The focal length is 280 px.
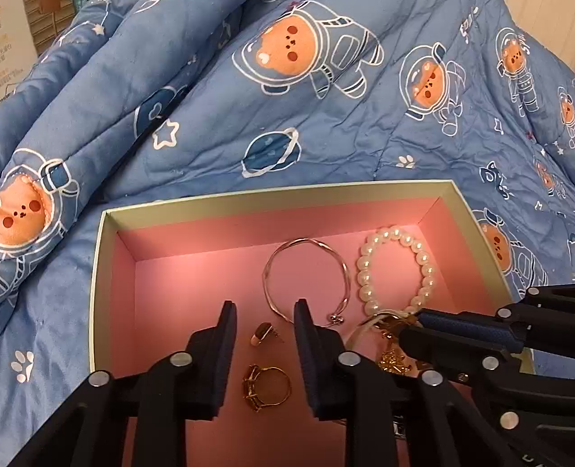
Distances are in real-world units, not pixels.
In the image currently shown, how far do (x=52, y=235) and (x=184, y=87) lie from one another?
12.8 cm

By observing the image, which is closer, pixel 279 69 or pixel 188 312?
pixel 188 312

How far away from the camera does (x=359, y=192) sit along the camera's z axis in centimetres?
14.0

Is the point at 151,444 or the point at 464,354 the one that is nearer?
the point at 151,444

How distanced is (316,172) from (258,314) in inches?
4.49

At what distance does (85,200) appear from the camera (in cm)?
13.4

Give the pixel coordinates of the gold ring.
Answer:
[267,388]

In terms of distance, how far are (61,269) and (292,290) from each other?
0.456ft

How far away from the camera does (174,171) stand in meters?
0.176

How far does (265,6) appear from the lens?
0.624 feet

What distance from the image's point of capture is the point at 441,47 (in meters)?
0.186

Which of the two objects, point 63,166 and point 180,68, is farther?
point 180,68

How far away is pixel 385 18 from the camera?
15.3 centimetres

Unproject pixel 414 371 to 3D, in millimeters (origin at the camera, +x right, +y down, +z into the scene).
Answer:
(70, 74, 125)

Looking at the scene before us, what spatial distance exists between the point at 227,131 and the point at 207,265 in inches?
3.61

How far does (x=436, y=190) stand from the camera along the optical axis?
157 millimetres

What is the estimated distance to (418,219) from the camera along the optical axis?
0.184 m

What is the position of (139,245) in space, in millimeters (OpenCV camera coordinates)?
(-78, 6, 131)
